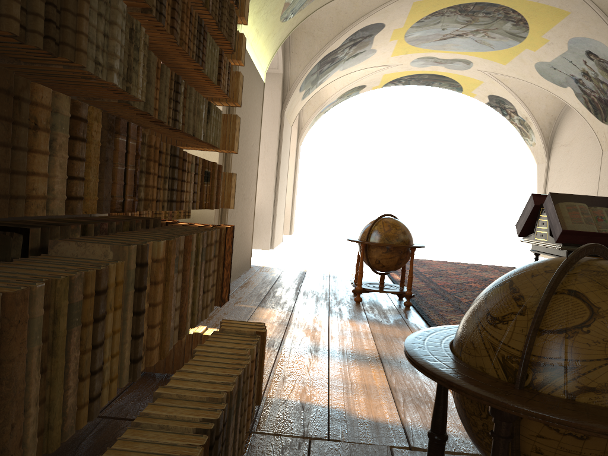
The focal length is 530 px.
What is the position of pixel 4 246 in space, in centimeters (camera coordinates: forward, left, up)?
(193, 110, -3)

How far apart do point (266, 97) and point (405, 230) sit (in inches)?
340

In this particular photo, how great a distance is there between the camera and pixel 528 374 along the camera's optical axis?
1660mm

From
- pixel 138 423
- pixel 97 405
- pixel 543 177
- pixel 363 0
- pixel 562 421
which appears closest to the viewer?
pixel 562 421

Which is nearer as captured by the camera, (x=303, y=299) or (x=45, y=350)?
(x=45, y=350)

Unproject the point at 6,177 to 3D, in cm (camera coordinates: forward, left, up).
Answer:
(117, 66, 14)

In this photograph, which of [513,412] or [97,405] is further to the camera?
[97,405]

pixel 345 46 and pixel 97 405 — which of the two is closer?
pixel 97 405

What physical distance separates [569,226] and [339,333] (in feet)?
12.5

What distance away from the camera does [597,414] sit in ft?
4.80

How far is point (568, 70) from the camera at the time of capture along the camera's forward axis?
17.3 meters

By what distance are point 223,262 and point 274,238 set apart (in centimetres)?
1244

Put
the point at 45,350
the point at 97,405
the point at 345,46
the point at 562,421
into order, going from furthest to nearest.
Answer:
1. the point at 345,46
2. the point at 97,405
3. the point at 45,350
4. the point at 562,421

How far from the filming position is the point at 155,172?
7.37 feet

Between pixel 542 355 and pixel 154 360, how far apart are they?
1653 mm

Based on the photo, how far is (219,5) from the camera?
9.95ft

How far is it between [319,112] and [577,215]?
17.2m

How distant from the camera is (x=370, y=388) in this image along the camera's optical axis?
175 inches

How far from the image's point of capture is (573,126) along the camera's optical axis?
69.6ft

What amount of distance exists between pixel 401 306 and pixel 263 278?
9.73ft

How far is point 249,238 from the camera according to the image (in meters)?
11.0

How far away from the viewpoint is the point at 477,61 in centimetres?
2001

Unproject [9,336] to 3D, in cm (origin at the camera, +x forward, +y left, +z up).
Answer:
(131, 73, -24)
